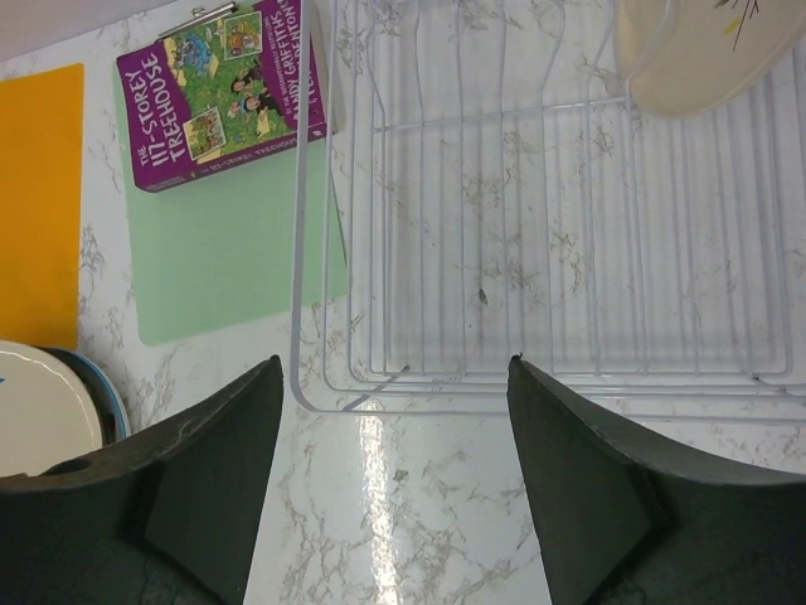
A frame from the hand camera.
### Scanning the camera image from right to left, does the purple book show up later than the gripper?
yes

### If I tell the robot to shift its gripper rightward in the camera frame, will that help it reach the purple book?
no

